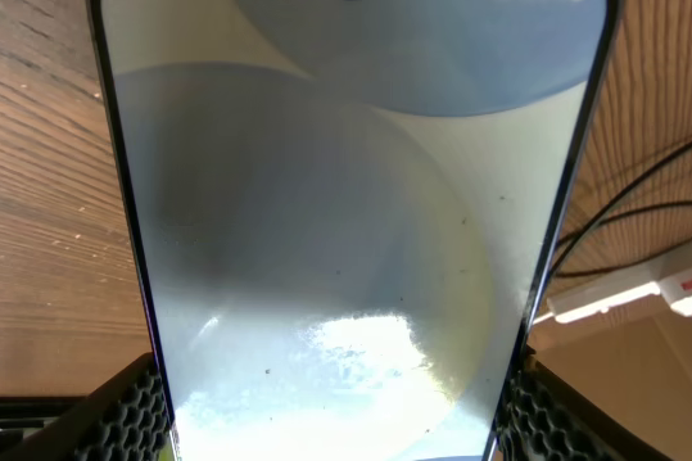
Operator: Wrist camera view: which way, up or down, to aim the gripper at the phone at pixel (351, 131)? Answer in a sentence.
Robot: Aiming the end effector at the phone requires, in the camera image, a move up.
Operator: Relative to the gripper, how far over to the left or right is the phone? Answer in a sentence.
Robot: The left/right gap between the gripper fingers and the phone measures 0.5 centimetres to the right.
